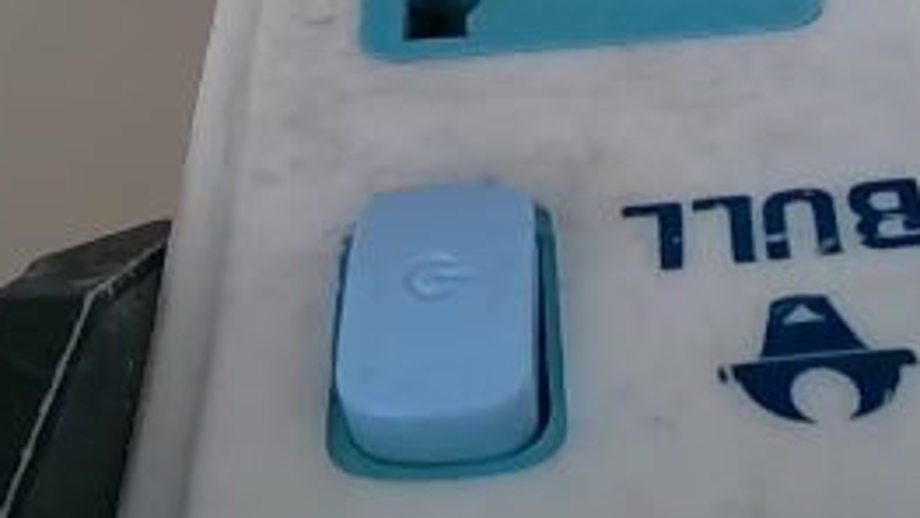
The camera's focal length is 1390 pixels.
A grasp on the small blue switch at (x=439, y=390) requires a jaw opening of about 10 millimeters.
From where the picture was taken, the small blue switch at (x=439, y=390) is about 70 millimeters away.
The segment joining the small blue switch at (x=439, y=390) and the power strip at (x=659, y=460) has a length of 12 millimeters.
Relative to the camera, the power strip at (x=659, y=460) sits at a depth of 70 millimeters.
